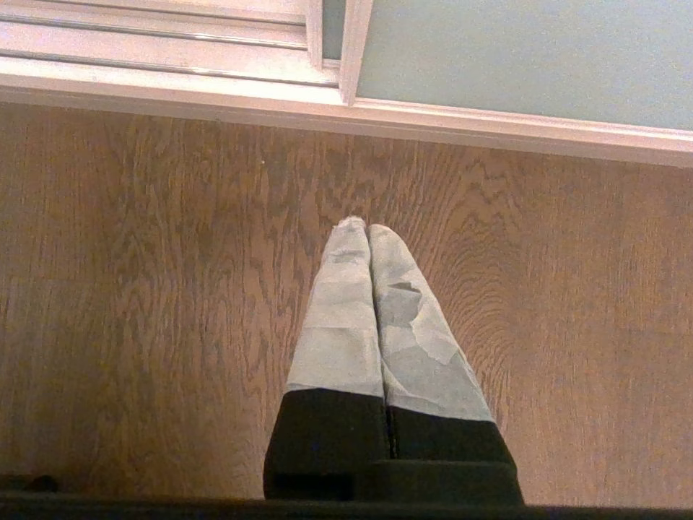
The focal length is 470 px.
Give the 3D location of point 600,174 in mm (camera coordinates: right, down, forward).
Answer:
(346, -117, 646)

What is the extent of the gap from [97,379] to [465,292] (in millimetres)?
499

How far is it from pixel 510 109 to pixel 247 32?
317mm

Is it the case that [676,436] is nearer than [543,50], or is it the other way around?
[543,50]

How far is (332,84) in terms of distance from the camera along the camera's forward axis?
54.8 centimetres

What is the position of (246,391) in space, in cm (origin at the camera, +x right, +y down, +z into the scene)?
(-13.2, 17.3, 59.9)

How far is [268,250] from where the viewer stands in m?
0.607

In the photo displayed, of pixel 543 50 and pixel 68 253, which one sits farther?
pixel 68 253

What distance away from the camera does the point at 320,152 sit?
61.5 centimetres

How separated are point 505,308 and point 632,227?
0.210m

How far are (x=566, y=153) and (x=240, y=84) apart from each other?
0.438 metres

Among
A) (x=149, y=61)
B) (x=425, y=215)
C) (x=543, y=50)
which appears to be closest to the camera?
(x=543, y=50)

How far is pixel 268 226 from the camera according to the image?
60.7 cm

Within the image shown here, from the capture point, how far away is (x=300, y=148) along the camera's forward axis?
613 millimetres

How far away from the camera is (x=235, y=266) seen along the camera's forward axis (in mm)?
602

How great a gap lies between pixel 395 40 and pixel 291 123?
236 millimetres

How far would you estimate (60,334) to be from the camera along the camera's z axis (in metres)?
0.579

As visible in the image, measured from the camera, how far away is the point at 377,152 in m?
0.621

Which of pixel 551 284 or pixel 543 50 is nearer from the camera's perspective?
pixel 543 50

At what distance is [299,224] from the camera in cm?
61.1

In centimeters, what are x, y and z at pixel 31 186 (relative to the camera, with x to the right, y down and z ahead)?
(-41.6, -9.7, 58.2)

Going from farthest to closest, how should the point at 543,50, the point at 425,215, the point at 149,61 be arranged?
the point at 425,215
the point at 149,61
the point at 543,50

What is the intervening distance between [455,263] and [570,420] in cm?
26.6
